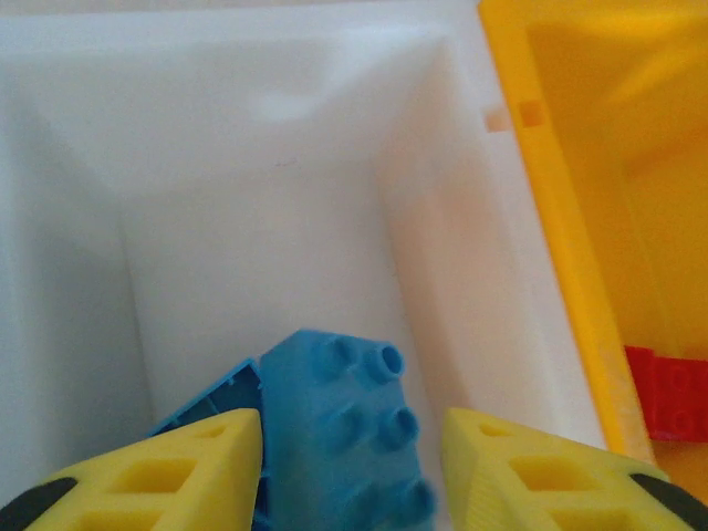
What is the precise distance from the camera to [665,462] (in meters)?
0.179

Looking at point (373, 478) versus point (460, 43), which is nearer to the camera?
point (373, 478)

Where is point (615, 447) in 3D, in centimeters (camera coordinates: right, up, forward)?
(5.9, -4.0, 9.5)

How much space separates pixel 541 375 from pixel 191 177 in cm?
12.7

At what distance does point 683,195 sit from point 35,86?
0.221m

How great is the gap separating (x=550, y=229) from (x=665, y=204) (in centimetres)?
12.0

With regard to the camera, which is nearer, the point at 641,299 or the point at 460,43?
the point at 460,43

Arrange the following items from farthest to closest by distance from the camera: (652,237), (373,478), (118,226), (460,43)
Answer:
(652,237) → (118,226) → (460,43) → (373,478)

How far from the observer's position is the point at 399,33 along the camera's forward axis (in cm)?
10.6

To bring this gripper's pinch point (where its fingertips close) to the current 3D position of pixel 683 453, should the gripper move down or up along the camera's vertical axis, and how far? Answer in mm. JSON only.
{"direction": "down", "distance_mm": 43}

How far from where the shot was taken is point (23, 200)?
0.337 feet

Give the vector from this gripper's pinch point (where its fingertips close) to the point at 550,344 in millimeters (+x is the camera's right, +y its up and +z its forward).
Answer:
(45, 18, 5)

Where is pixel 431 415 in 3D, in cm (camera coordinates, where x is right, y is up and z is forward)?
(3.3, -5.7, 16.7)

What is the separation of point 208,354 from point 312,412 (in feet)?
0.265

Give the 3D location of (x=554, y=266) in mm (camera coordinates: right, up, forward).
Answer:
(49, 0, 102)

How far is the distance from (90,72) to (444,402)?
14.3 cm

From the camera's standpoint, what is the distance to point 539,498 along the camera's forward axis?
0.057m

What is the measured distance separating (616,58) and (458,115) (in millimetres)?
74

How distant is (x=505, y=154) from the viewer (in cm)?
10.4

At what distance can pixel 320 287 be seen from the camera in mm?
167

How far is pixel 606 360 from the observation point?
97 millimetres

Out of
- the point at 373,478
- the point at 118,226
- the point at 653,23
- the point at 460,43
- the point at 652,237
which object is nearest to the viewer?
the point at 373,478

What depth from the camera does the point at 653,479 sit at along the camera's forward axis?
0.061 m

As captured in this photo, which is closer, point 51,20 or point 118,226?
point 51,20

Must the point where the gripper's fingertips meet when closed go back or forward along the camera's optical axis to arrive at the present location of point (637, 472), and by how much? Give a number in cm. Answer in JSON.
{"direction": "back", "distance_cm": 3.0}

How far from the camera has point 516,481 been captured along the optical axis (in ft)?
0.201

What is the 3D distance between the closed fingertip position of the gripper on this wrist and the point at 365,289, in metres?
0.082
